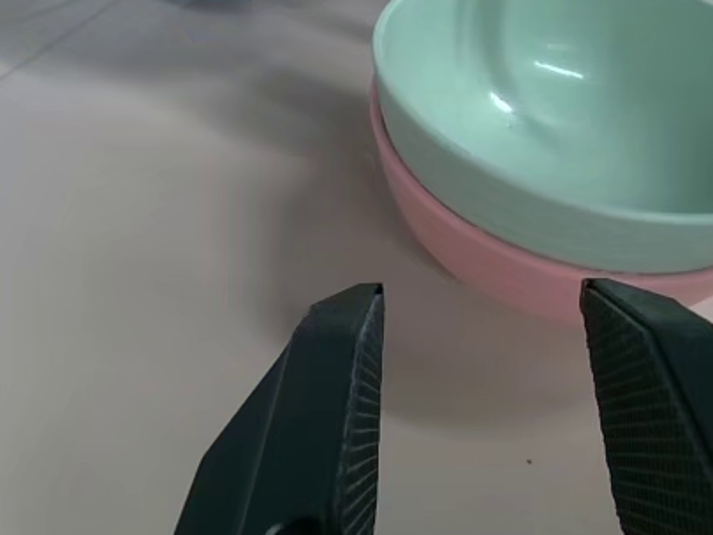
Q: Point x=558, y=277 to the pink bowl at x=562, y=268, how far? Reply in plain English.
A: Roughly 2 millimeters in a straight line.
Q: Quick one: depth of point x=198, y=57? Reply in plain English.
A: Somewhere near 298 millimeters.
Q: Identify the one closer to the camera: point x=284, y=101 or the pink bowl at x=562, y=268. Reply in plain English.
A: Closer: the pink bowl at x=562, y=268
